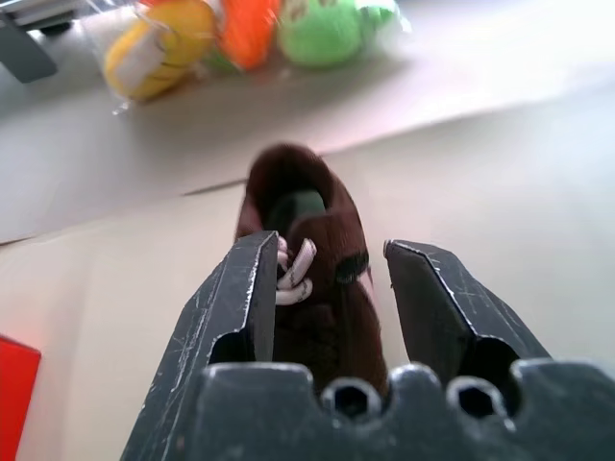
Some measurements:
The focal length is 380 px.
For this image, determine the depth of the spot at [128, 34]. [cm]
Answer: around 27.7 centimetres
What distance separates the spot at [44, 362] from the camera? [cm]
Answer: around 19.6 centimetres
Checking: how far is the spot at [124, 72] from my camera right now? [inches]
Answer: around 11.3 inches
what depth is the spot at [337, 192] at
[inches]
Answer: around 6.7 inches
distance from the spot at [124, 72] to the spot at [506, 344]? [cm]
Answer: around 31.5 centimetres
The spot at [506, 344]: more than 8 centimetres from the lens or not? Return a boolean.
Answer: false
